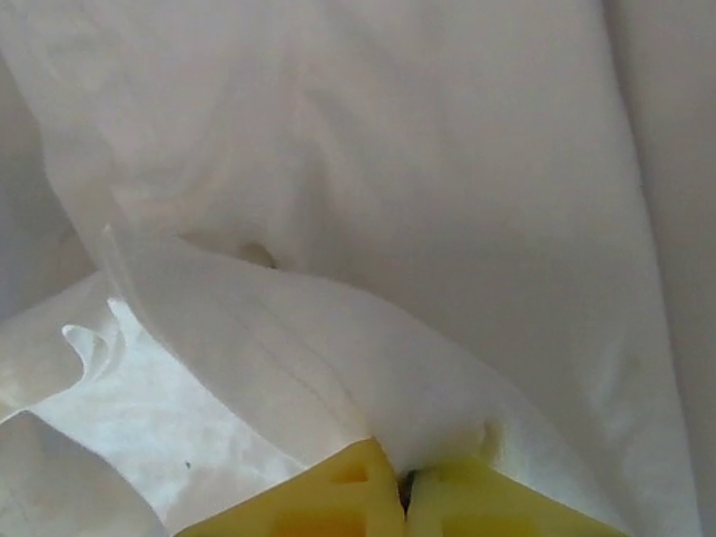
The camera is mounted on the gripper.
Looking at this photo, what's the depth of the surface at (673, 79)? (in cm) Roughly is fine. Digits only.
13
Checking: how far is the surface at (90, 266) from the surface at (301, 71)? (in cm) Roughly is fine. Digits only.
17
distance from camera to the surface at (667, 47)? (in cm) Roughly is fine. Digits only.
13
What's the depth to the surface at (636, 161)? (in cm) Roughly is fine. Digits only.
14
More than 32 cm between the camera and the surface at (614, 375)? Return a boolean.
false
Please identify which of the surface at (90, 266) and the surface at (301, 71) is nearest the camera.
surface at (301, 71)
